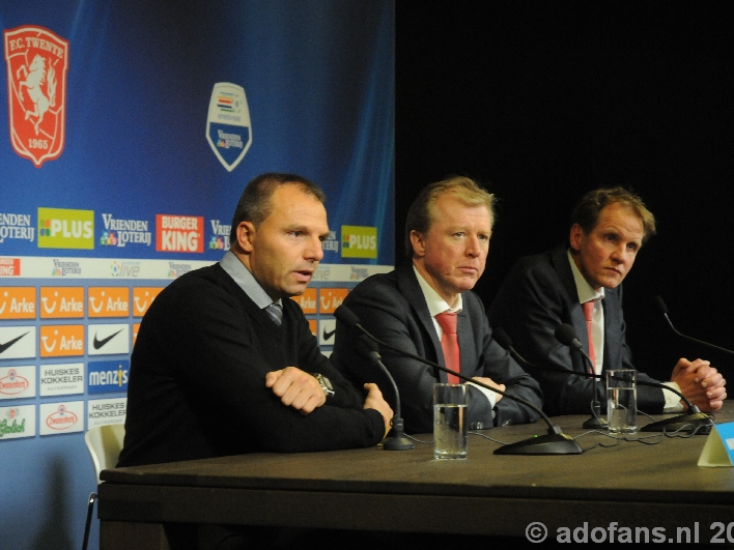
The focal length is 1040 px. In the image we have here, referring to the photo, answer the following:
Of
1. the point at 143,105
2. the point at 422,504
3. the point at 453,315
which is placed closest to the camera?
the point at 422,504

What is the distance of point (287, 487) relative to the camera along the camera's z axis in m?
1.98

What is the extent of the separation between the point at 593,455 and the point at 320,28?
3308 millimetres

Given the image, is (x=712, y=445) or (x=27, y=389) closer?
(x=712, y=445)

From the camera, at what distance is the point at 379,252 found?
212 inches

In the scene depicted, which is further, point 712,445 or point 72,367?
point 72,367

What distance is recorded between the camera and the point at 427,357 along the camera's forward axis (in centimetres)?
334

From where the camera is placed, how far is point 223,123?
4.55 metres

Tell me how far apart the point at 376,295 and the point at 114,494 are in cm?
138

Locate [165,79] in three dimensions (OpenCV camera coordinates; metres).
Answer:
(-0.84, -0.81, 4.30)

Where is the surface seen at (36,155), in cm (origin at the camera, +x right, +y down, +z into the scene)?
(-120, -43, 377)

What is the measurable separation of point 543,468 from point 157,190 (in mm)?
2573

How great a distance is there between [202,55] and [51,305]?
53.2 inches

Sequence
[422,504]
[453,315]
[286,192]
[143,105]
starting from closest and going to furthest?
[422,504], [286,192], [453,315], [143,105]

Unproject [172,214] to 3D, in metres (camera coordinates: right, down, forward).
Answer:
(-0.81, -0.25, 4.30)

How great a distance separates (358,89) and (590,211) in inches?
63.7

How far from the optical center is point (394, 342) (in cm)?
318

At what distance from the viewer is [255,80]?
475 centimetres

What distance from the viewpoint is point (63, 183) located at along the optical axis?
12.6 feet

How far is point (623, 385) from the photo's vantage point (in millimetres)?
2832

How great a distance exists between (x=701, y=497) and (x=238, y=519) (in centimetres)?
85

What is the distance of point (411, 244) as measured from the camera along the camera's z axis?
359 cm
